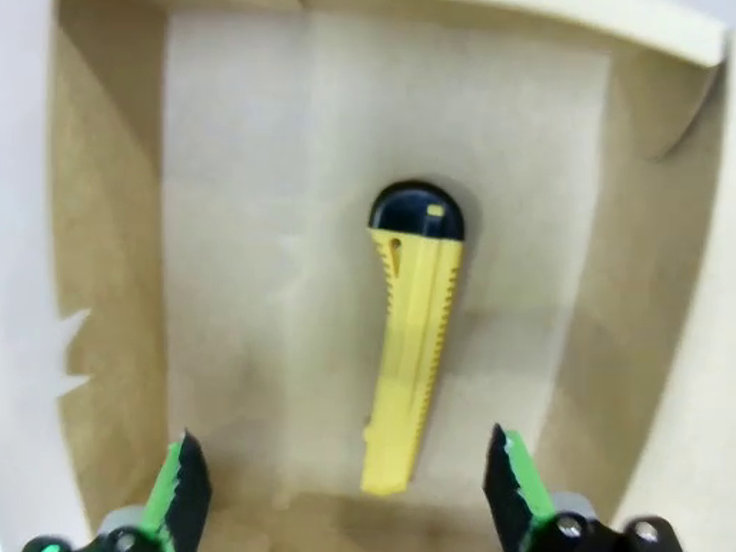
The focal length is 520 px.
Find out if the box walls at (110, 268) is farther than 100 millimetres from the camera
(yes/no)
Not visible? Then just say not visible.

Yes.

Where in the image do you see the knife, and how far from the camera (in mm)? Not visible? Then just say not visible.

(412, 353), 208 millimetres

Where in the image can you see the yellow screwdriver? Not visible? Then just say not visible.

not visible

